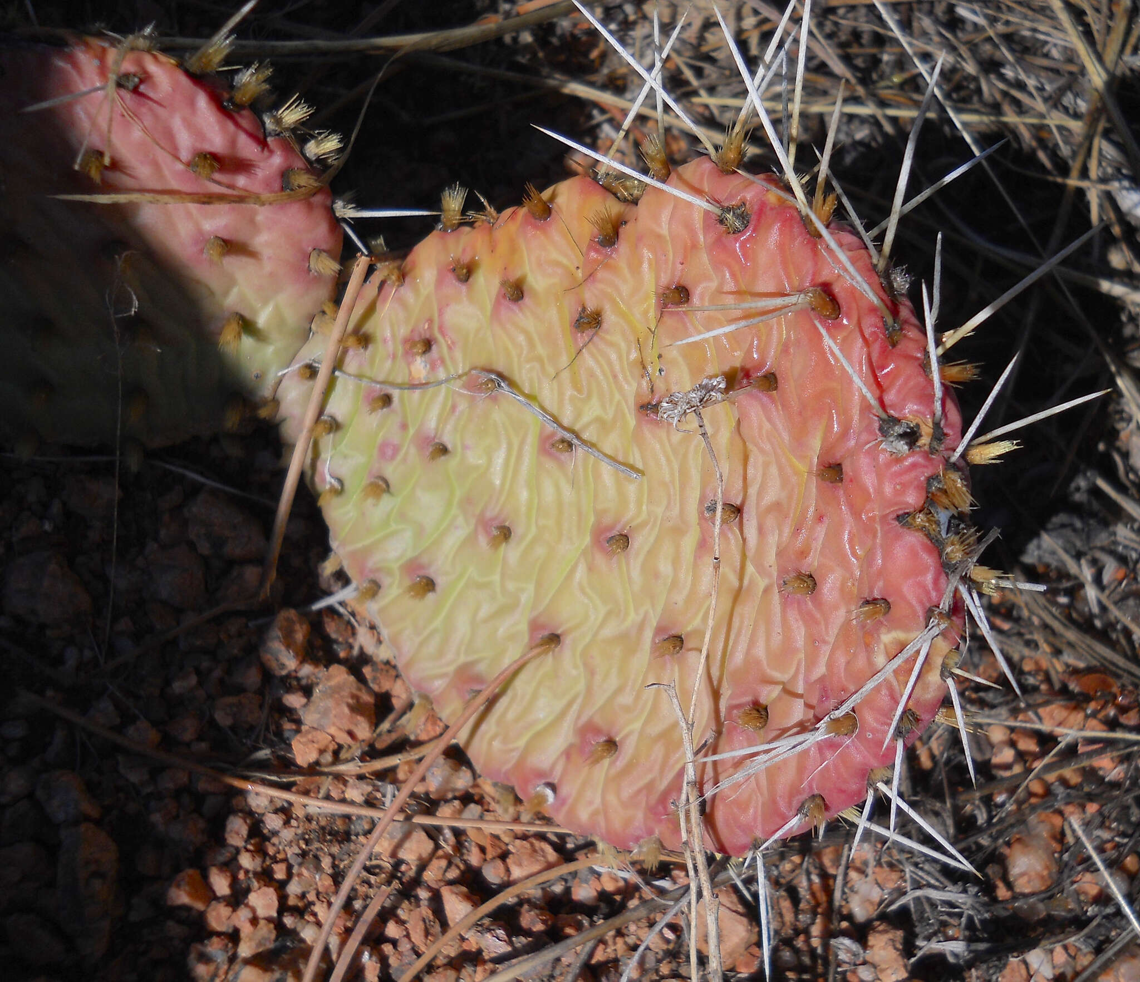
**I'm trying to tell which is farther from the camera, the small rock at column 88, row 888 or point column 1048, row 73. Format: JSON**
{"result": "point column 1048, row 73"}

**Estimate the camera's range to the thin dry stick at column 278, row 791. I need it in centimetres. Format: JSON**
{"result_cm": 19.7}

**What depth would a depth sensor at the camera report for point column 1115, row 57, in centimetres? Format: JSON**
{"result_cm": 23.9}

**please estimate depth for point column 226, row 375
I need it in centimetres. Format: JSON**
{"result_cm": 19.9}

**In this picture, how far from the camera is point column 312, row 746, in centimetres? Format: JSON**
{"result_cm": 20.6}

